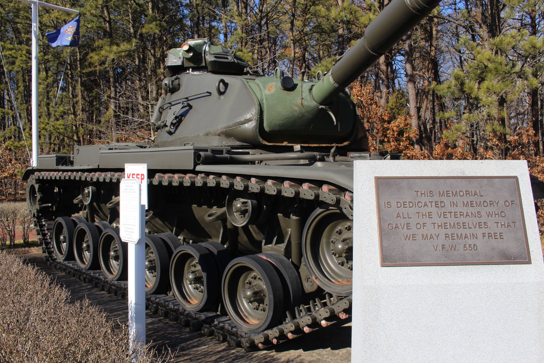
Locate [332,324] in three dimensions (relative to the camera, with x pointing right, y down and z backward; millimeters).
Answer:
(592, 1404, -4387)

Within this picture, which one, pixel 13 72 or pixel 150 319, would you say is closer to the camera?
pixel 150 319

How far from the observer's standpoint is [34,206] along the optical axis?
29.4 feet

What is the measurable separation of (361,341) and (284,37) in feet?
81.7

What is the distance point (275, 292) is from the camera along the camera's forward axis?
4.34 meters

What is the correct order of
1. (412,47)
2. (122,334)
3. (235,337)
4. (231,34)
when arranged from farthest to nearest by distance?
1. (231,34)
2. (412,47)
3. (235,337)
4. (122,334)

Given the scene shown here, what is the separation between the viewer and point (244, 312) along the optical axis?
16.1 ft

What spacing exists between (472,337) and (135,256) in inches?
109

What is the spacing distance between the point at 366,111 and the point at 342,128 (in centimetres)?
791

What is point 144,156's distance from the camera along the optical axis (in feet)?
19.1

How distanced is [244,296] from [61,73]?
28.8 metres

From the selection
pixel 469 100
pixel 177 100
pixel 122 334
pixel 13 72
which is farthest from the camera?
pixel 13 72

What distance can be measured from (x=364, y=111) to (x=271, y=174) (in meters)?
10.2

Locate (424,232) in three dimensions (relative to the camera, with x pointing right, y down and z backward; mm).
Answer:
(1109, 375, -3250)

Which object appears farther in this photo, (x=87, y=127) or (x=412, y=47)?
(x=87, y=127)

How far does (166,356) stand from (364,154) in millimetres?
3163

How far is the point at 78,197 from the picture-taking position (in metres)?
8.42

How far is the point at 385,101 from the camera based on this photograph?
1767cm

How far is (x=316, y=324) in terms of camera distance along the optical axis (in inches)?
164

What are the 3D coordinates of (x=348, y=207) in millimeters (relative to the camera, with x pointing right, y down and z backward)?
(579, 200, -3395)

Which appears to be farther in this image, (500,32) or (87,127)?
(87,127)

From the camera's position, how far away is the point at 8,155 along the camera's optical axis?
744 inches

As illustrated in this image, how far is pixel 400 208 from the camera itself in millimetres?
3299
